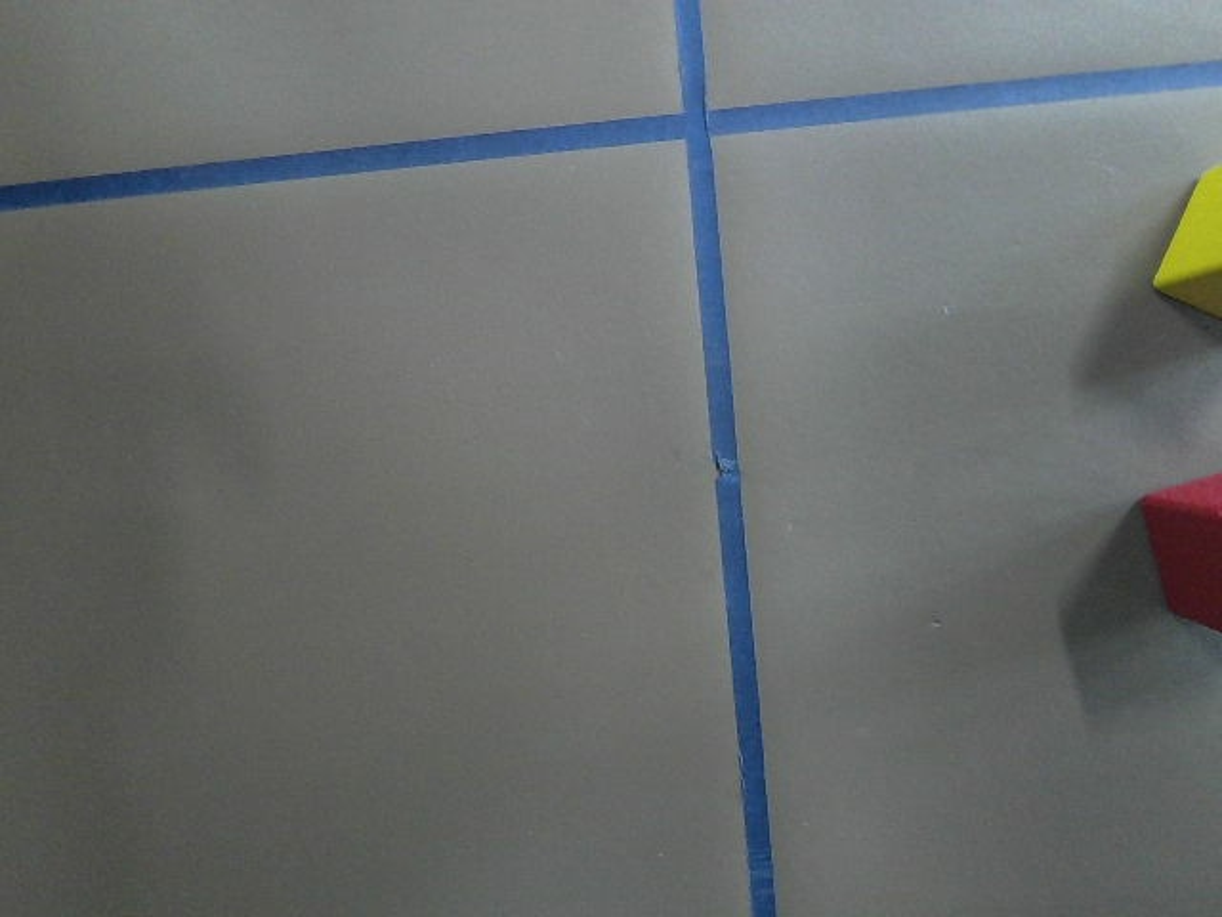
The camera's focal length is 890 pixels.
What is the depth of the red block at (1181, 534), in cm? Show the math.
Actual size ≈ 5.0 cm
Opposite edges: (1181, 486), (1181, 614)
Apparent size = 614 − 486 = 128 px
Distance = focal length × actual size / apparent size = 890 × 5.0 / 128 = 34.8 cm
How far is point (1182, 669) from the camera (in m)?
0.351
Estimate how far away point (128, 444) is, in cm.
35.6
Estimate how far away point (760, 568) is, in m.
0.353
